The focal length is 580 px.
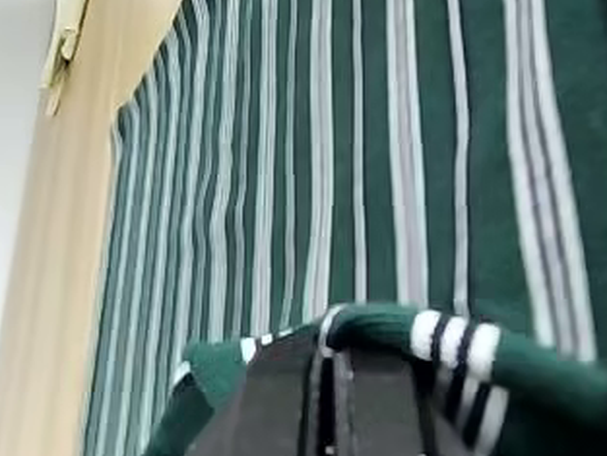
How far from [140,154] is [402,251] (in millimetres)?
257

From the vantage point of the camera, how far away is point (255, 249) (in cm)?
20.7

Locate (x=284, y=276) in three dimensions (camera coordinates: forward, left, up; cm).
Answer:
(18.3, 0.6, -1.5)

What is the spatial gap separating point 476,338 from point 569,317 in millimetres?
33

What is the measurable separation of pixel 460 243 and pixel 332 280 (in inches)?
1.79

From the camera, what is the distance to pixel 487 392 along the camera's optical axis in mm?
74

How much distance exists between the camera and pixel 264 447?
6.0 cm

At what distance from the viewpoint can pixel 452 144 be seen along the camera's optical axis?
5.19 inches

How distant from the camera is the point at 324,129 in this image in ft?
0.60

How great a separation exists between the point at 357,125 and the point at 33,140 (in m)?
0.77

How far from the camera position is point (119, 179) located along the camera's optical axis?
0.39 m

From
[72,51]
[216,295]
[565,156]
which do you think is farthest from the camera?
[72,51]

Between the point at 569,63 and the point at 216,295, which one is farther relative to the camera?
the point at 216,295

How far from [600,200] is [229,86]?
0.19 meters

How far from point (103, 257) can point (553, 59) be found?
320mm

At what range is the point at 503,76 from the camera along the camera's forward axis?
124 mm

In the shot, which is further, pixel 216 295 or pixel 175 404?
pixel 216 295

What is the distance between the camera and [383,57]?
16.4cm

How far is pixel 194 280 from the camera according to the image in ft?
0.82

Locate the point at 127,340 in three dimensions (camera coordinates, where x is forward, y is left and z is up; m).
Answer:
(0.307, 0.093, -0.060)

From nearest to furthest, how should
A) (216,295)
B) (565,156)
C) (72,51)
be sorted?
(565,156) → (216,295) → (72,51)

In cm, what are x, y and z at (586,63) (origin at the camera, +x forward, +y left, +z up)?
(10.9, -5.2, 3.0)

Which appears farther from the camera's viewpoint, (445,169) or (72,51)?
(72,51)
